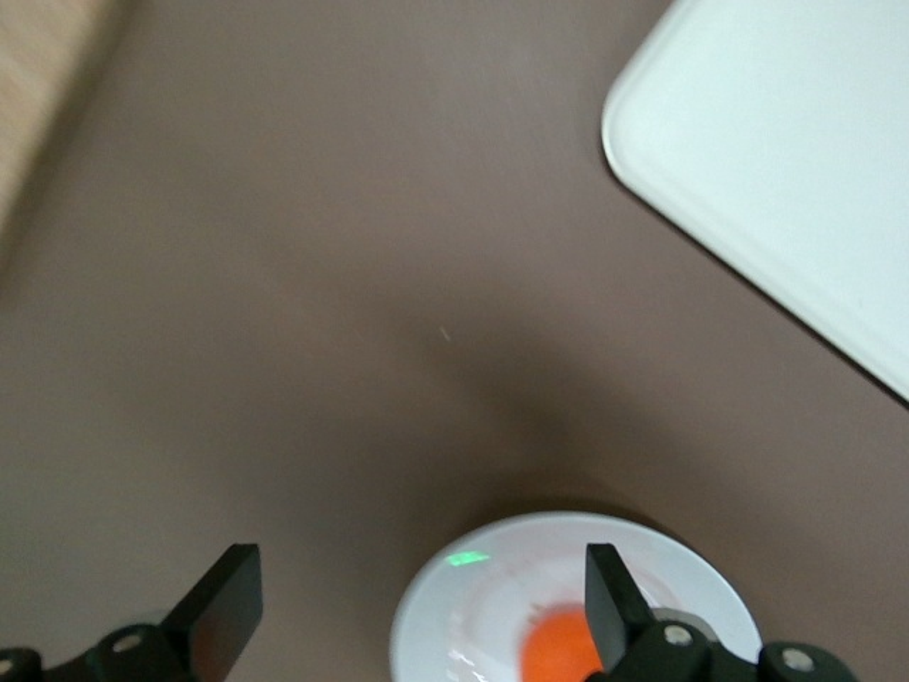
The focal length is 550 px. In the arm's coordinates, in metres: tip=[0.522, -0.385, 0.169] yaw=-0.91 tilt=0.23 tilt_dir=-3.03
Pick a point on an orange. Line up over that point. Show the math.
Orange: at (558, 650)
Where the gripper would land: (477, 367)
Gap right in the image ≈ 0.054 m
Gap up in the image ≈ -0.193 m
Image right, in the arm's axes = (cos(yaw), sin(yaw)) = (cos(-0.91), sin(-0.91)) = (0.614, -0.790)
Image up, in the arm's axes = (-sin(yaw), cos(yaw)) = (0.790, 0.614)
Move = gap right × image right + gap up × image up = 0.054 × (0.614, -0.790) + (-0.193) × (0.790, 0.614) = (-0.119, -0.161) m
New position = tip + move = (0.522, -0.385) + (-0.119, -0.161) = (0.403, -0.546) m
Distance to move = √((-0.119)² + (-0.161)²) = 0.200 m
Lined up already (within 0.02 m)? 0.200 ≥ 0.02, so no
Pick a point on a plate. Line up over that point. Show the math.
Plate: at (475, 597)
Where the gripper would land: (477, 367)
Gap right in the image ≈ -0.002 m
Gap up in the image ≈ -0.154 m
Image right, in the arm's axes = (cos(yaw), sin(yaw)) = (cos(-0.91), sin(-0.91)) = (0.614, -0.790)
Image up, in the arm's axes = (-sin(yaw), cos(yaw)) = (0.790, 0.614)
Move = gap right × image right + gap up × image up = -0.002 × (0.614, -0.790) + (-0.154) × (0.790, 0.614) = (-0.123, -0.093) m
New position = tip + move = (0.522, -0.385) + (-0.123, -0.093) = (0.399, -0.478) m
Distance to move = √((-0.123)² + (-0.093)²) = 0.154 m
Lined up already (within 0.02 m)? 0.154 ≥ 0.02, so no
